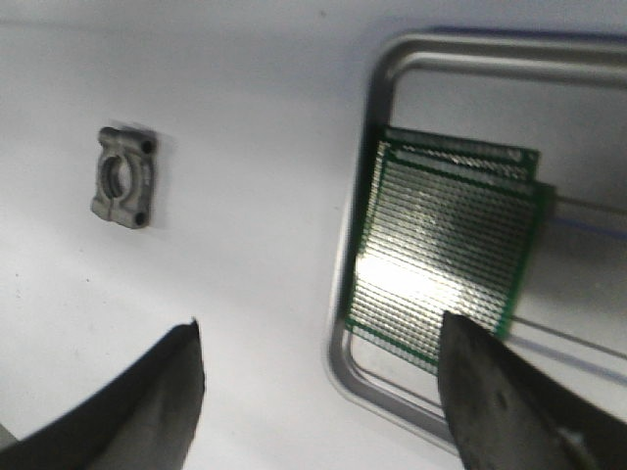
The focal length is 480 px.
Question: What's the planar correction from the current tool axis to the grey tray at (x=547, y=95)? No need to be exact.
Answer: 3 inches to the right / 2 inches up.

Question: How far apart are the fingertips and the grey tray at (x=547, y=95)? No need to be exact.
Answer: 4 inches.

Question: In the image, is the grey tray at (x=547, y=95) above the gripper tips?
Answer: Yes.

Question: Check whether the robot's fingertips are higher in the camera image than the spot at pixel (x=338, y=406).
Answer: Yes.

